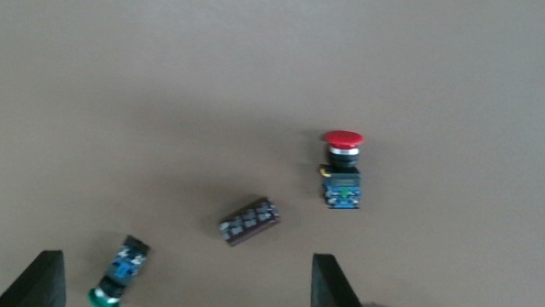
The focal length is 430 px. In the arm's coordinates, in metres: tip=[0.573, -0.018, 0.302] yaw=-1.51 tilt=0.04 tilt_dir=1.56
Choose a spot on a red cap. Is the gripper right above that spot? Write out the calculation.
Red cap: pixel (341, 140)
Going straight down, the gripper lands at: (218, 132)
Gap right in the picture: about 0.129 m
Gap up in the picture: about -0.006 m
Picture right, in the arm's axes = (cos(yaw), sin(yaw)) = (cos(-1.51), sin(-1.51)) = (0.061, -0.998)
Picture up, in the arm's axes = (-sin(yaw), cos(yaw)) = (0.998, 0.061)
Move = gap right * picture right + gap up * picture up = 0.129 * (0.061, -0.998) + (-0.006) * (0.998, 0.061) = (0.002, -0.129) m
Target = tip + move = (0.573, -0.018) + (0.002, -0.129) = (0.575, -0.147) m
Length of the move = sqrt(0.002^2 + (-0.129)^2) = 0.129 m
Lined up (within 0.02 m)? 0.129 >= 0.02, so no
